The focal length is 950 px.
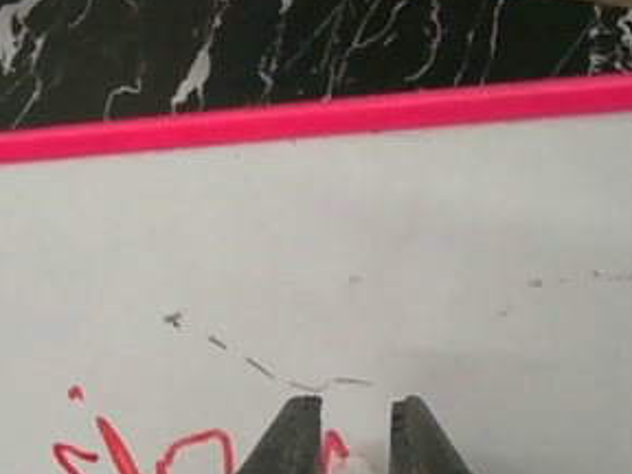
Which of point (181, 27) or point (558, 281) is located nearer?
point (558, 281)

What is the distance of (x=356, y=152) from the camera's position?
171 mm

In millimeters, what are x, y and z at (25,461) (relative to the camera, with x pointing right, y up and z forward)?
(-65, -51, 214)

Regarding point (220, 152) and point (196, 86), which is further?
point (196, 86)

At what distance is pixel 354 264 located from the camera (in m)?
0.178

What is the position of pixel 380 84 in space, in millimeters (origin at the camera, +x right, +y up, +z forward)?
(27, 62, 395)

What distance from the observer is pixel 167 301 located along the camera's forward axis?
191mm

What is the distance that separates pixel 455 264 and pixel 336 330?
0.027 metres

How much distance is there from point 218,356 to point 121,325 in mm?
21

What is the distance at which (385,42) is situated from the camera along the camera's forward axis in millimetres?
400

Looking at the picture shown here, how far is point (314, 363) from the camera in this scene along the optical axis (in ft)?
0.610

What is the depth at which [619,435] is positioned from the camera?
6.78 inches

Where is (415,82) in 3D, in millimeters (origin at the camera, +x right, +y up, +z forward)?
(41, 62, 388)

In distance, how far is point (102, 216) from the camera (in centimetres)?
18.9

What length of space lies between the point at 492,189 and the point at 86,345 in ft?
0.298

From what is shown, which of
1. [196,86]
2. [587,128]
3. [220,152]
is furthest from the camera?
[196,86]

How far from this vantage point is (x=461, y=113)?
0.535 feet

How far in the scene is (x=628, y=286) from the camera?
0.164 meters

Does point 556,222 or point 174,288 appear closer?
point 556,222

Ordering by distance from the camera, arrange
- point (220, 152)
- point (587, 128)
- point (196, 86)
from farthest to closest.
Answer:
point (196, 86)
point (220, 152)
point (587, 128)

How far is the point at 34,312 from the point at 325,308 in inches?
2.50

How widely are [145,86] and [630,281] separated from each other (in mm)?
328

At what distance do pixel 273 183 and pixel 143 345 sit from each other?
0.046 meters
